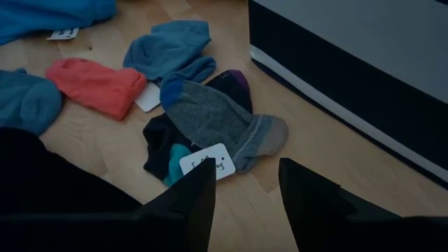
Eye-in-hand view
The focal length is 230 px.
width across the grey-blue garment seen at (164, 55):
102 mm.
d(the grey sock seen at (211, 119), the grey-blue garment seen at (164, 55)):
119 mm.
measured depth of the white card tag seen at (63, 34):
346 mm.
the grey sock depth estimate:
257 mm.
